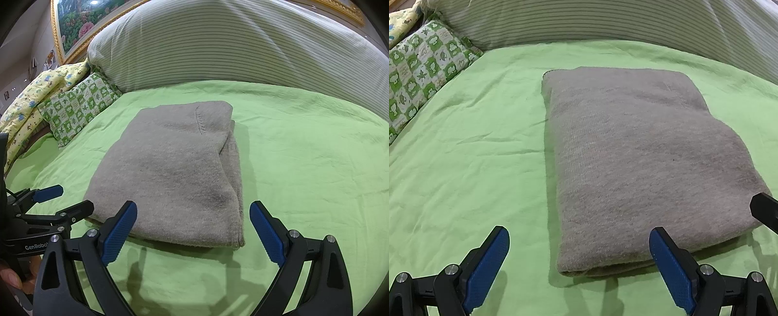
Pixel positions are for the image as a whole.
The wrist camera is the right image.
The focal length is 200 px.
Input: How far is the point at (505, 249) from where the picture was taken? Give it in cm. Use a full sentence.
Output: The camera is separated from the point at (505, 249) by 10.0 cm.
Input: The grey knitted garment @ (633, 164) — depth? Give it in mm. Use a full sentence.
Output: The depth of the grey knitted garment @ (633, 164) is 163 mm.
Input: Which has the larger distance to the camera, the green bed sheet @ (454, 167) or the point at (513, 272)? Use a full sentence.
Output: Comparing the point at (513, 272) and the green bed sheet @ (454, 167), the more distant object is the green bed sheet @ (454, 167).
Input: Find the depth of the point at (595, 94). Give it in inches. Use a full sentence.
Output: Seen from the camera, the point at (595, 94) lies at a depth of 9.3 in.
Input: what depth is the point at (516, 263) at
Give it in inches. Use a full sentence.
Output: The z-distance from the camera to the point at (516, 263) is 6.2 in.
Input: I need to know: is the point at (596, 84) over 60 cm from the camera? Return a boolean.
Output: False
